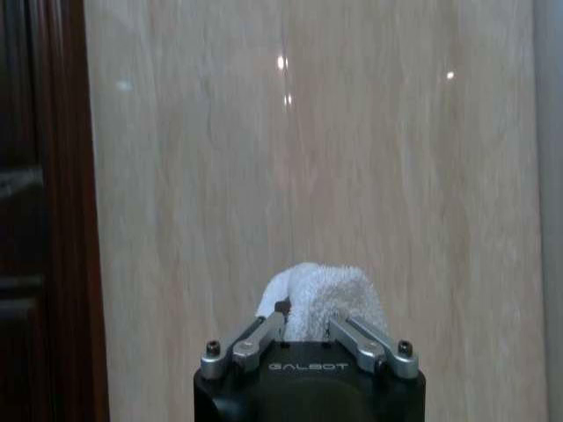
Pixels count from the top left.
> How far is the surface at column 111, row 83 from me, looking through this camera?
About 13.0 in
> What is the direct line distance between the surface at column 381, row 256 and the surface at column 179, row 239?
About 9.0 in
> Can you tell how far the surface at column 134, row 25 is from the camera?
About 12.9 in
> How far from the camera would you say the surface at column 336, row 26 is?
About 12.3 in
> Estimate the true distance between the surface at column 336, row 26 and the surface at column 531, row 127.
About 8.7 in
> Let me know the depth of the surface at column 179, row 239.
About 12.9 in
